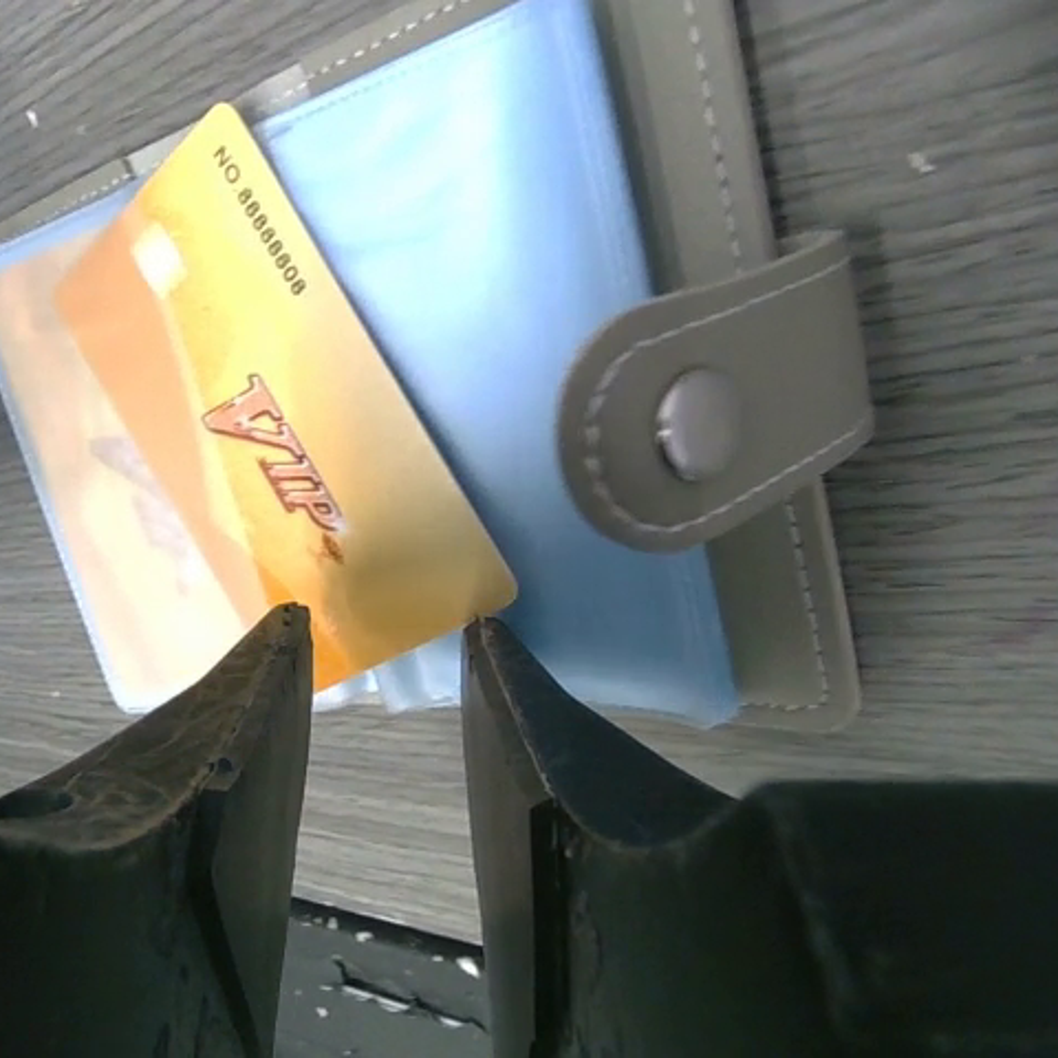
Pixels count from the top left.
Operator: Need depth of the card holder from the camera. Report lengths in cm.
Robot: 11.7
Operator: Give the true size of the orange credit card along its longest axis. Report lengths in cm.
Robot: 8.3
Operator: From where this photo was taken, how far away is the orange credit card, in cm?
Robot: 15.1
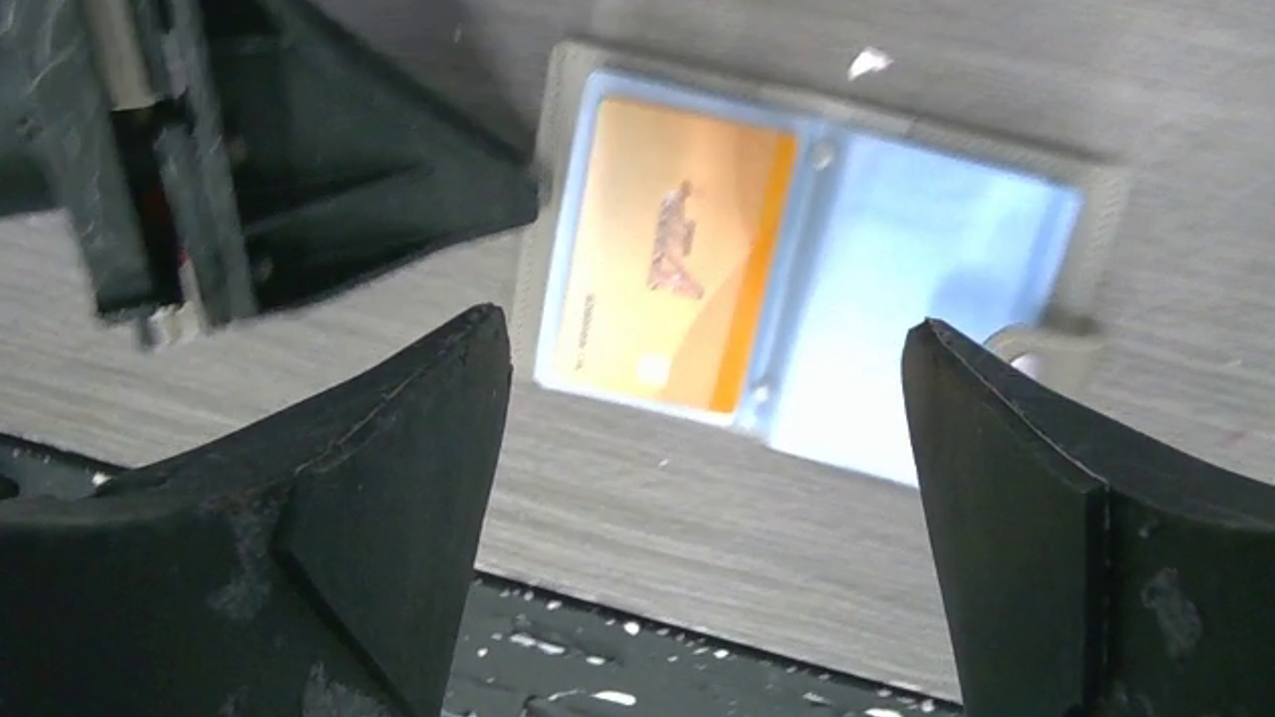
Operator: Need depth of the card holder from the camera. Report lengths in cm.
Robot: 24.0
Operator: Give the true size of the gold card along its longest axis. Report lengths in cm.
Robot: 8.5
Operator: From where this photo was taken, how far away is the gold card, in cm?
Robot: 23.8
